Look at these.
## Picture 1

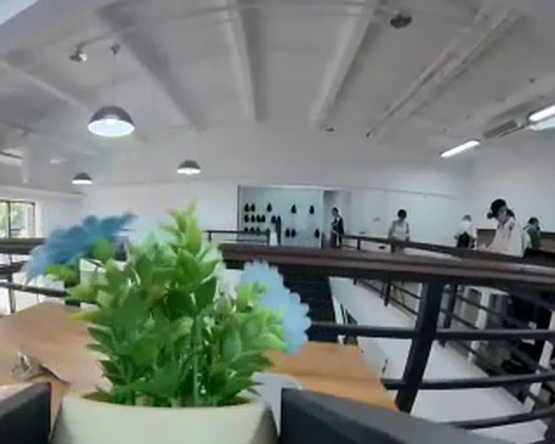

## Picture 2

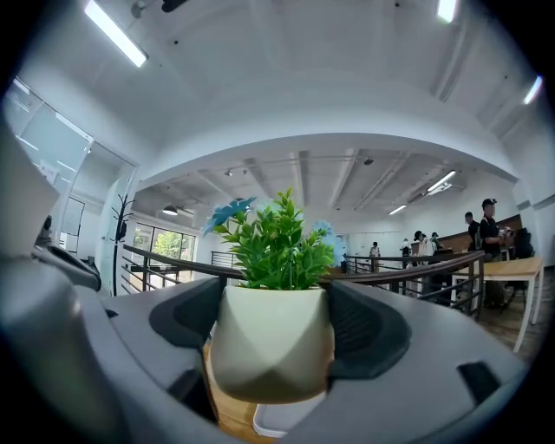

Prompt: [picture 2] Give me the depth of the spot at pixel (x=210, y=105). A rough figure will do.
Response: 1.8 meters

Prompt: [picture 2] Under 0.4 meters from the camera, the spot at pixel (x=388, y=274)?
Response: no

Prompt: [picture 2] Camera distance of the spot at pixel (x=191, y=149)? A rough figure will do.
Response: 1.6 meters

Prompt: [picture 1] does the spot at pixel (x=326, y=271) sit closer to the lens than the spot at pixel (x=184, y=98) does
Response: yes

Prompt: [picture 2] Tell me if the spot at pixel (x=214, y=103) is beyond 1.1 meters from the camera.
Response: yes

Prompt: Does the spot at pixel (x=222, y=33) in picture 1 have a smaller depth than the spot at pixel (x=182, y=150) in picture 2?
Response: no

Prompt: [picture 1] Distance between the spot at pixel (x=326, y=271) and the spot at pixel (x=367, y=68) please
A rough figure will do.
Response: 4.8 meters

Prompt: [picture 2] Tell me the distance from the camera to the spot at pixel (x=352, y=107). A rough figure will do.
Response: 1.1 meters

